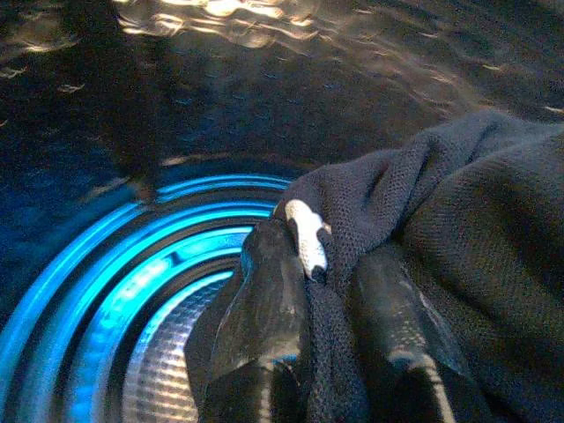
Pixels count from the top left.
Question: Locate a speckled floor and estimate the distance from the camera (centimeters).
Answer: I can't see the speckled floor here.

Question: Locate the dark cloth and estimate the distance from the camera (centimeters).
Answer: (458, 228), 7.8 centimetres

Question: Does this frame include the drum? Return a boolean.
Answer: True

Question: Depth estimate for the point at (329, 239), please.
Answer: That's 8.0 centimetres.

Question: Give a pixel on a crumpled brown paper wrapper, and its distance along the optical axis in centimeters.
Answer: I'd need a view that shows the crumpled brown paper wrapper, and this one doesn't.

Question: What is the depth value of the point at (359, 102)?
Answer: Depth: 37.6 centimetres.

